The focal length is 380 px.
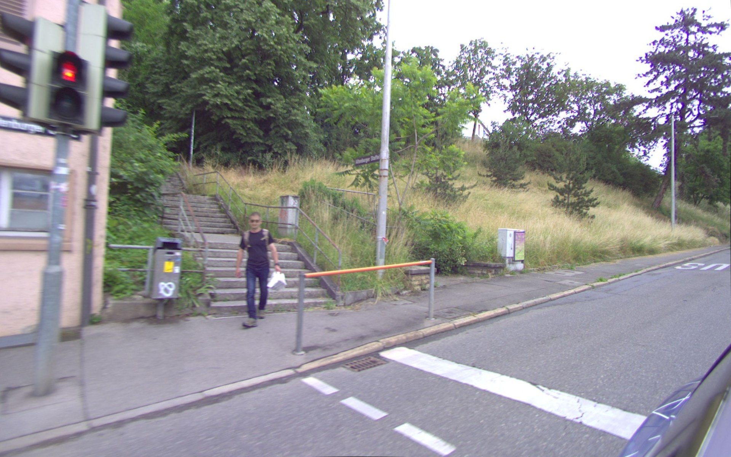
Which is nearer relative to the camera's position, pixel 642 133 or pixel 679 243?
pixel 679 243

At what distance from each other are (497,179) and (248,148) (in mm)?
18969

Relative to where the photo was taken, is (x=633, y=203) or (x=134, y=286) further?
(x=633, y=203)

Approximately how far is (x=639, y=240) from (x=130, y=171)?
22297 millimetres

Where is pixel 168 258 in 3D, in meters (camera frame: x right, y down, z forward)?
(-2.78, 0.48, 5.47)

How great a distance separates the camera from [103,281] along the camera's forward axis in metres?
5.56

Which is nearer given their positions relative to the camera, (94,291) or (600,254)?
(94,291)

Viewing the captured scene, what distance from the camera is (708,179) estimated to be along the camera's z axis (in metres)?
44.8

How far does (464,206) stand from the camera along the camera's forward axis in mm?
17919

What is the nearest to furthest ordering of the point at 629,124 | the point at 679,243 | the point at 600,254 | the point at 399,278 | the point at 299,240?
1. the point at 399,278
2. the point at 299,240
3. the point at 600,254
4. the point at 679,243
5. the point at 629,124

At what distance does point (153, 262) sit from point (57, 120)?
8.52ft

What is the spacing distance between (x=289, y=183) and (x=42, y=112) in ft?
47.5

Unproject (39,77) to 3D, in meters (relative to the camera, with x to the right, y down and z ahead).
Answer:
(-2.80, -1.23, 3.29)

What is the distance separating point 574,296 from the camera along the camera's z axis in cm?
866

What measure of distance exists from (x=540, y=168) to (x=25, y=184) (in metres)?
40.8

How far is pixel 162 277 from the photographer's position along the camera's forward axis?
17.8 feet

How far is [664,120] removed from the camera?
34.9 m

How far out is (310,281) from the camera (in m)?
8.03

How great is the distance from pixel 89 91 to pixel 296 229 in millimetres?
6815

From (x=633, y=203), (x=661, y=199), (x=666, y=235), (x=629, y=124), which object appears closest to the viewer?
(x=666, y=235)

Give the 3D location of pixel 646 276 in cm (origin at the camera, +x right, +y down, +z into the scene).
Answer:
(889, 157, 1175)

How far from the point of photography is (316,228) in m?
8.73

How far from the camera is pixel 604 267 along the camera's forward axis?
13212mm
